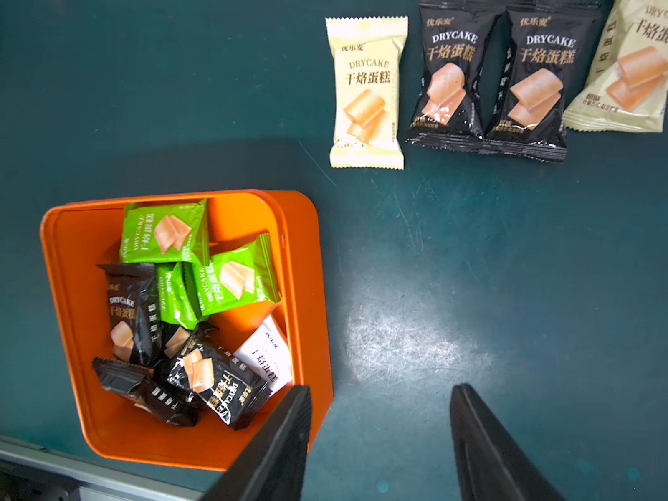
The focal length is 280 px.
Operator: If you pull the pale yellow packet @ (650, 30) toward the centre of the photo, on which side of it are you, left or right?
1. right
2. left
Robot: 2
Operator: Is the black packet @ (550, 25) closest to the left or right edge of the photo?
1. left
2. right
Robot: 2
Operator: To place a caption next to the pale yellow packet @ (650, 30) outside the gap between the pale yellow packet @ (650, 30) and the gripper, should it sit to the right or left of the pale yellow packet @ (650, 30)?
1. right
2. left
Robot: 1
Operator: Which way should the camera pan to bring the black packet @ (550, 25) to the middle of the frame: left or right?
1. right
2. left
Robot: 1
